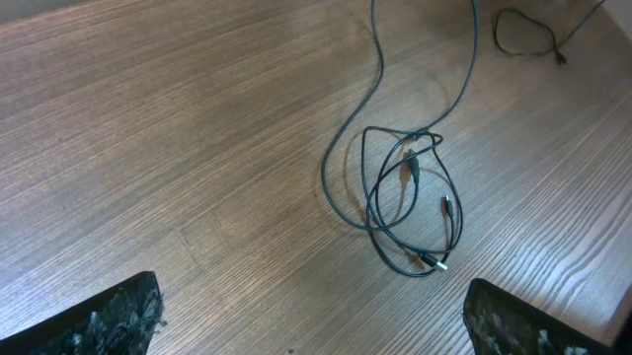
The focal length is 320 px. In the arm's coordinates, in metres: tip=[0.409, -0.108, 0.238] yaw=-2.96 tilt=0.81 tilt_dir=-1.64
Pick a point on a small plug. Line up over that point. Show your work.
Small plug: pixel (429, 259)
Spot straight below the gripper: (252, 284)
Offset right in the picture ≈ 0.210 m
Offset up in the picture ≈ 0.031 m
Picture right, in the arm's axes = (cos(yaw), sin(yaw)) = (cos(-2.96), sin(-2.96)) = (-0.984, -0.181)
Picture up, in the arm's axes = (-sin(yaw), cos(yaw)) = (0.181, -0.984)
Move = offset right × picture right + offset up × picture up = 0.210 × (-0.984, -0.181) + 0.031 × (0.181, -0.984) = (-0.201, -0.069) m
Goal = tip + move = (0.409, -0.108) + (-0.201, -0.069) = (0.208, -0.177) m
Length of the move = √((-0.201)² + (-0.069)²) = 0.213 m
Lined up before moving (within 0.02 m)? 0.213 ≥ 0.02, so no
